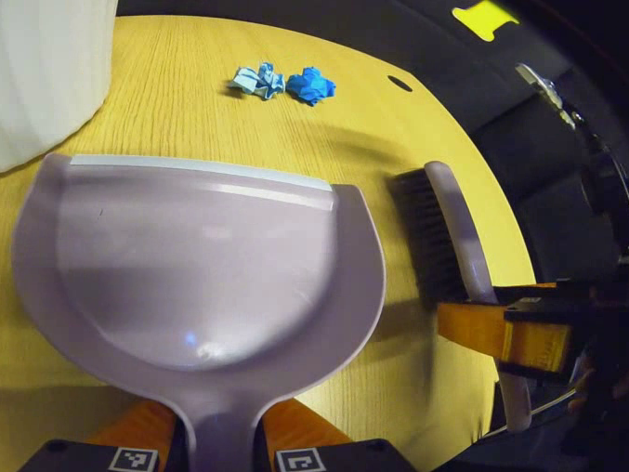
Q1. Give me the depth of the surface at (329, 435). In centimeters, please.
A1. 8.4 cm

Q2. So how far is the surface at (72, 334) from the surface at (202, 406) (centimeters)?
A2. 6.8 cm

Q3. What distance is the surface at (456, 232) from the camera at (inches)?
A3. 9.1 in

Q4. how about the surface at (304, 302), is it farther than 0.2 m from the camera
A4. no

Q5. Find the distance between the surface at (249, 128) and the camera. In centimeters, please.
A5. 22.6 cm

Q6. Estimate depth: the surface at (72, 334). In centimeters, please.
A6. 8.8 cm

